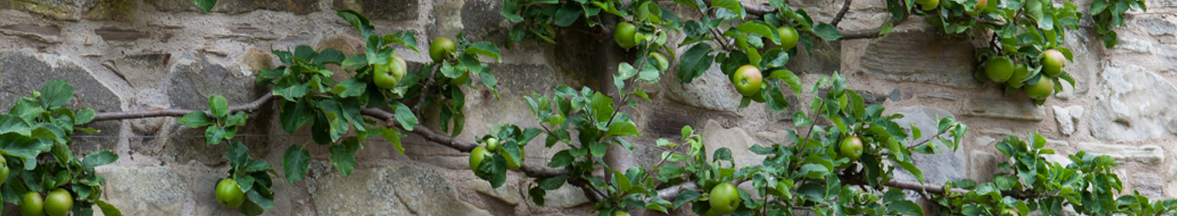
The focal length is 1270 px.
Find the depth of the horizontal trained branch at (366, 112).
Roughly 228 cm.
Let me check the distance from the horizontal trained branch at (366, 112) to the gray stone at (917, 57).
Roughly 129 cm.
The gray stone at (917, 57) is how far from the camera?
Roughly 286 cm.
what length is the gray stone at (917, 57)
Roughly 25 cm.
